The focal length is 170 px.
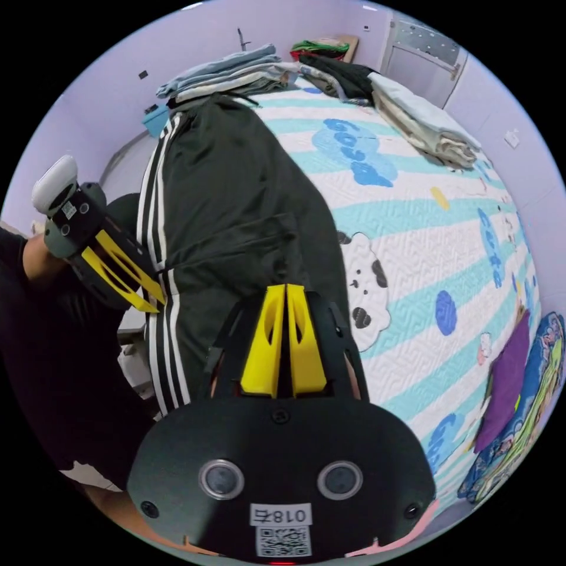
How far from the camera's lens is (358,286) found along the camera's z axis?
195 millimetres

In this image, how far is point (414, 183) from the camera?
0.222 metres

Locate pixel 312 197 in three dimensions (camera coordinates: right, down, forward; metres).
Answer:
(0.038, -0.110, 0.186)

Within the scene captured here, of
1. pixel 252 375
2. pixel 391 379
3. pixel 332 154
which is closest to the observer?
pixel 252 375

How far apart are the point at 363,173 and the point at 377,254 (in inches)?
5.91

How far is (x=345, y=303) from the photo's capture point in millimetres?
181

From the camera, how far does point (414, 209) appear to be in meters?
0.212

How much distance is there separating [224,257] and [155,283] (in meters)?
0.102

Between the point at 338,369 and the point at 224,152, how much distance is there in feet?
0.997

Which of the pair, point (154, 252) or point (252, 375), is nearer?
point (252, 375)

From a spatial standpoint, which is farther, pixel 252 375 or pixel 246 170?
pixel 246 170

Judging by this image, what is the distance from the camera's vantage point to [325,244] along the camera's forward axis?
184 mm

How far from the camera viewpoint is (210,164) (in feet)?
0.672

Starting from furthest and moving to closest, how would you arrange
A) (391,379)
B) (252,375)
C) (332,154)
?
(332,154)
(391,379)
(252,375)

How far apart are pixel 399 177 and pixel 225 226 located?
31.7 cm

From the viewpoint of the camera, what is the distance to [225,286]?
180 mm

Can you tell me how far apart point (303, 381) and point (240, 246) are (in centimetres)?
15.3

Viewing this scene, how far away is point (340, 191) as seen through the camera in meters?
0.217

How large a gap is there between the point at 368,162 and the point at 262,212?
0.230m

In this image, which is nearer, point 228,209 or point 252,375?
point 252,375

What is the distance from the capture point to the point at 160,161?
20.4 centimetres

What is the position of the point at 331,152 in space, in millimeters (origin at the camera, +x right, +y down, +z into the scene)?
(88, -239, 232)

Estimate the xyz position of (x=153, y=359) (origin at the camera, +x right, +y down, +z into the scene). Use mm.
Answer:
(-162, 92, 162)
